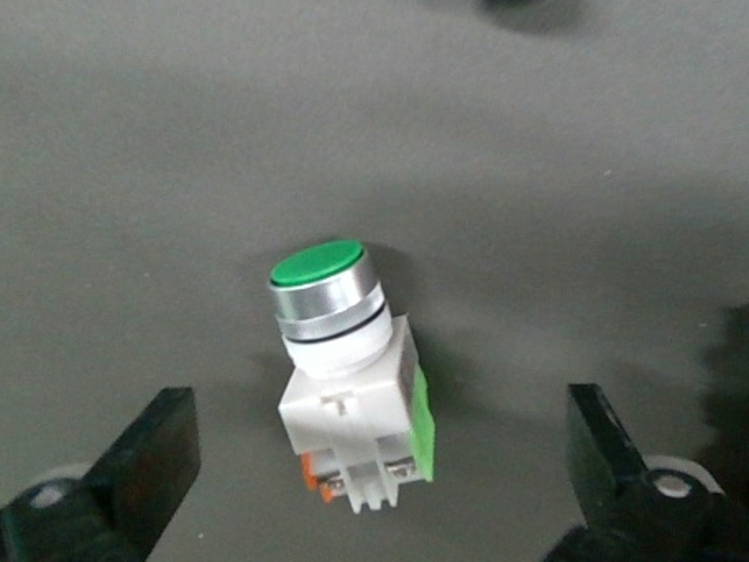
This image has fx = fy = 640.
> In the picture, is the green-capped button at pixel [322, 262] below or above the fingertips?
above
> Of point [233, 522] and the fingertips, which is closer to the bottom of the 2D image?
point [233, 522]
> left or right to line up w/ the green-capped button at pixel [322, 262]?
left
